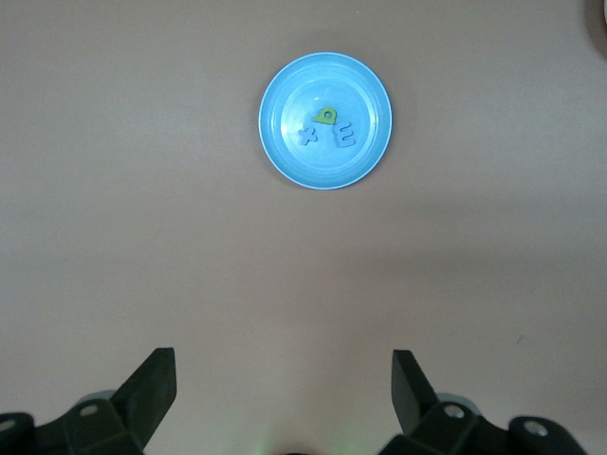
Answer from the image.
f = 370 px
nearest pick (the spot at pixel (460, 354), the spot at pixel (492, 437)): the spot at pixel (492, 437)
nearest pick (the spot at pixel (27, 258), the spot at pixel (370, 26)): the spot at pixel (370, 26)
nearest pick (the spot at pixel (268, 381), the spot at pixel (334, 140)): the spot at pixel (334, 140)
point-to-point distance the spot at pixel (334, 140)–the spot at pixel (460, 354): 16.6 inches
